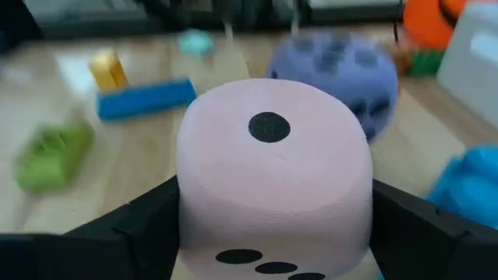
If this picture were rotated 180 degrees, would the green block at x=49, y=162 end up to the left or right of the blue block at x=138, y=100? right
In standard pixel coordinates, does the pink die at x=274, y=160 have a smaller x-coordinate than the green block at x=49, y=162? no
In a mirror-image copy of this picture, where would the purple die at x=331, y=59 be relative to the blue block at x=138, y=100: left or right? left
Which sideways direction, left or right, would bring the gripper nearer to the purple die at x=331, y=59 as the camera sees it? right
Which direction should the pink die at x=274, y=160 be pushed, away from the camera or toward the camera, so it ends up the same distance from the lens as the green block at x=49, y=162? away from the camera
